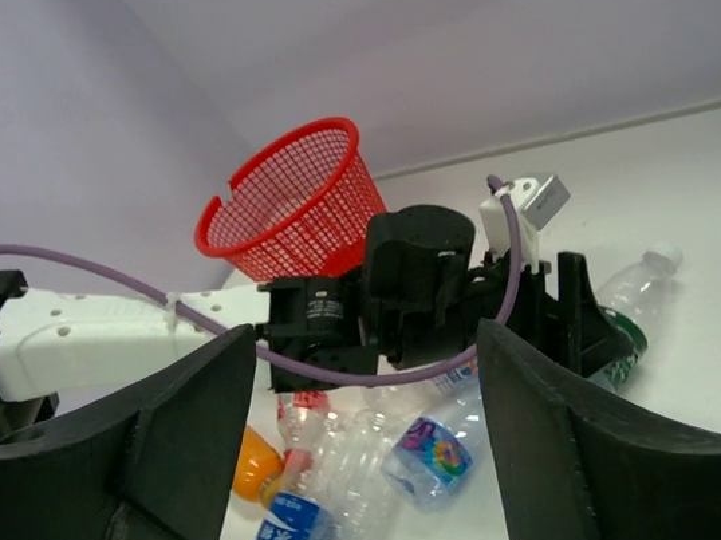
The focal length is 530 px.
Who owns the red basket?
Can't tell from the photo
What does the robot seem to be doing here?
It seems to be picking up or sorting plastic bottles on a white surface.
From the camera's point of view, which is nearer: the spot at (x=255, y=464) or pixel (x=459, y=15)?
The spot at (x=255, y=464).
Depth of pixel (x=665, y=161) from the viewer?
24.6 inches.
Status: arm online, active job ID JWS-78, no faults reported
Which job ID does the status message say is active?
The active job ID is JWS-78.
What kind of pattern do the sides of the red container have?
A mesh of small holes
